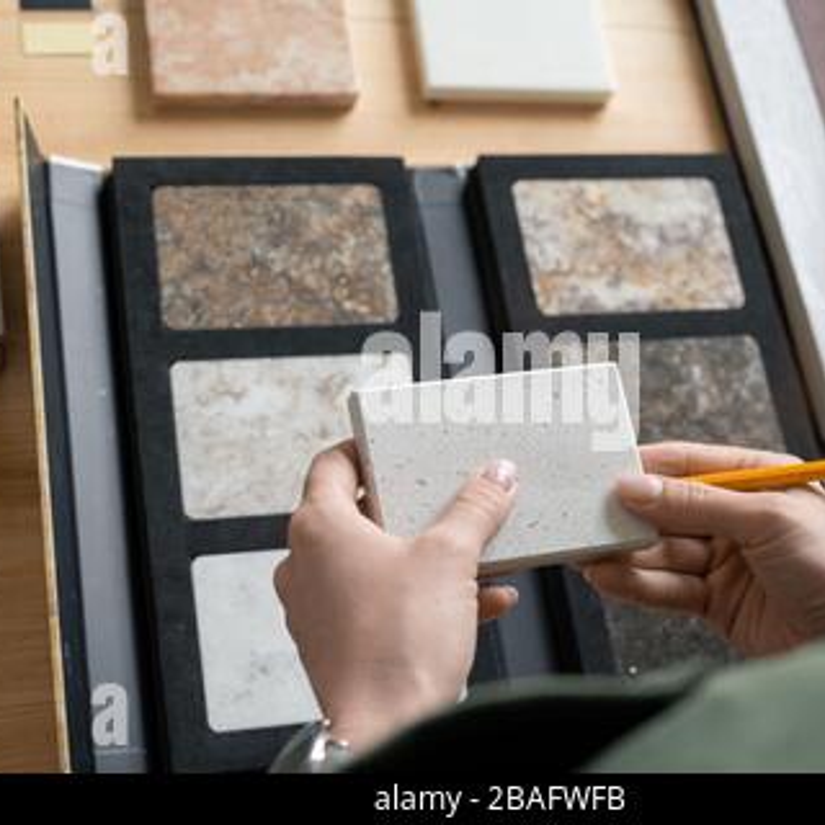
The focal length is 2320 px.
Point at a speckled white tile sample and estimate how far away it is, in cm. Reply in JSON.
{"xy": [514, 429], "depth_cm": 79.6}
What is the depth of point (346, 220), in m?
1.027
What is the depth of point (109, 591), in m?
0.921
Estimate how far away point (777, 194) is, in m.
1.095
